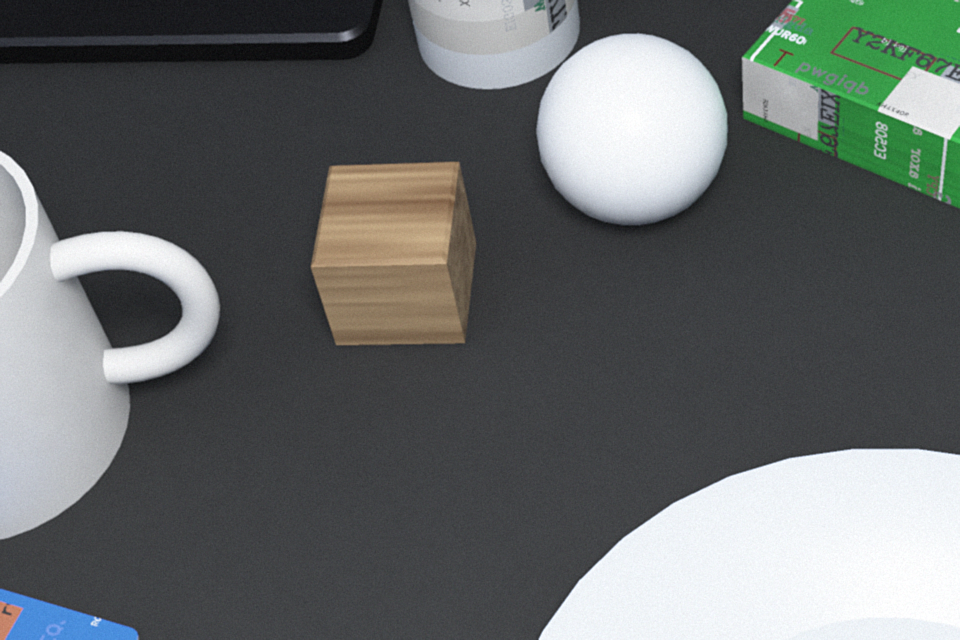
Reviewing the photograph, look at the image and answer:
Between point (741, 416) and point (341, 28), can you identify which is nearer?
point (741, 416)

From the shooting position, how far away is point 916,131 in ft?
1.619

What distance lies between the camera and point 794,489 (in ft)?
1.429

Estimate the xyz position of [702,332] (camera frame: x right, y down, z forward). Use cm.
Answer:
(6.3, 0.4, 49.1)

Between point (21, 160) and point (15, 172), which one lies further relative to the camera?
point (21, 160)

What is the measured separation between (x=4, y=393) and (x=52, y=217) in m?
0.124

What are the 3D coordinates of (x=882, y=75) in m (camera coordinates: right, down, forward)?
(0.117, -0.071, 0.505)

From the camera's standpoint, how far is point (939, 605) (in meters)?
0.423

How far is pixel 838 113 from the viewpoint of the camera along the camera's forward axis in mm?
509

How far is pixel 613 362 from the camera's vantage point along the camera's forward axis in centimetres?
48.8

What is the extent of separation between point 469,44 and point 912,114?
140 millimetres

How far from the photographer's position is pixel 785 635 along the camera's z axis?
0.425 m

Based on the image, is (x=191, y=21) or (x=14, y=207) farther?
(x=191, y=21)

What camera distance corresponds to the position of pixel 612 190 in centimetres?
48.6

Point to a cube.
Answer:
[395, 254]

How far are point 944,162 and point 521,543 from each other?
0.164m

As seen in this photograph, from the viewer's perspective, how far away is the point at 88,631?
1.496 ft

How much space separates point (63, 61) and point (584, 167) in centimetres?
20.9

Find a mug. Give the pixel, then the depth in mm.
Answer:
[72, 352], 460 mm
